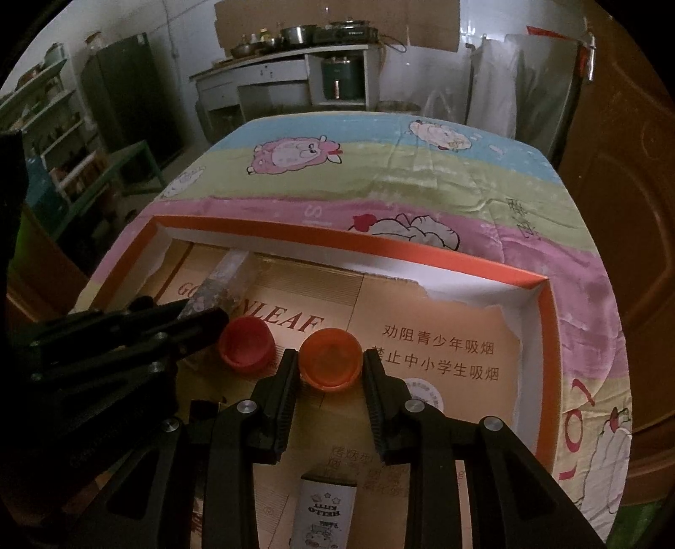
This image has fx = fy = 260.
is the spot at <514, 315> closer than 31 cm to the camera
Yes.

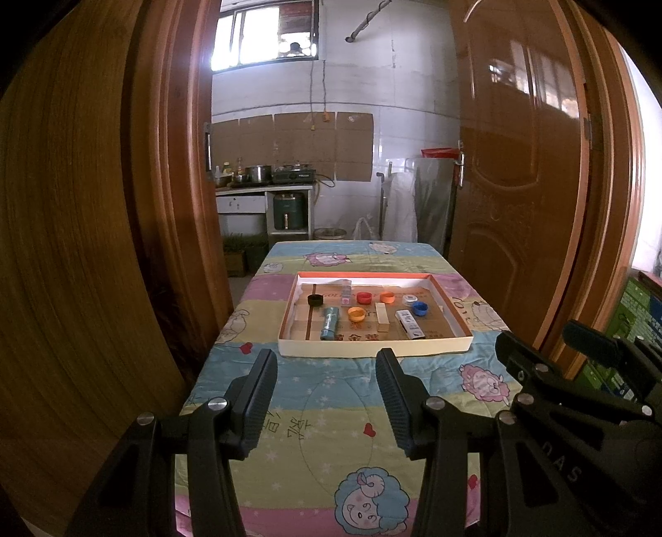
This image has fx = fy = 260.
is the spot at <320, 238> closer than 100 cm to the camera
No.

